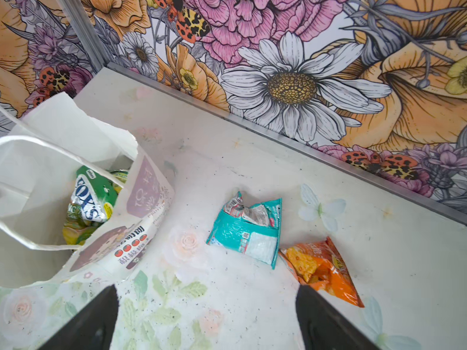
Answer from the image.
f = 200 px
Q: If the green packet located at (95,192) and the orange packet located at (314,260) traded places, would the orange packet located at (314,260) then be on the left or right of the green packet located at (95,192) in the photo?
A: left
Q: To hold on to the green packet located at (95,192) with a single half-width crop, which side should I cut away, right or left?
A: right
Q: If the gripper moved sideways into the teal packet located at (245,231), which side of the gripper, right or left, would trail behind the contact, as the camera sees it?
A: left
